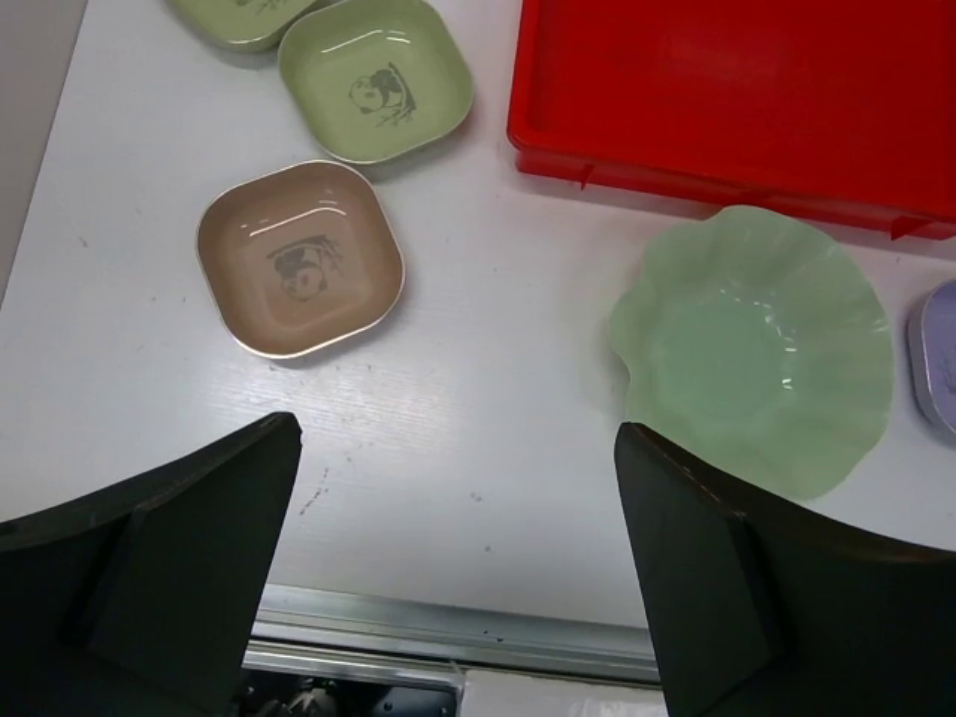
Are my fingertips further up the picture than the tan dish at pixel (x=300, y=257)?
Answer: No.
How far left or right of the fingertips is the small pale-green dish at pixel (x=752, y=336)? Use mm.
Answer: Roughly 240 mm to the right.
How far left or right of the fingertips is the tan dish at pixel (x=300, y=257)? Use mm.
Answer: Roughly 140 mm to the left.
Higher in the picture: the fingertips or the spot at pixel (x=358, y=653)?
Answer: The fingertips are higher in the picture.
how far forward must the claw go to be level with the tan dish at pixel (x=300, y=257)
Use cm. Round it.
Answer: Roughly 29 cm ahead of the tips.
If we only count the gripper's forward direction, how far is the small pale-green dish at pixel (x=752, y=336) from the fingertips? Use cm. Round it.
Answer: 26 cm forward.
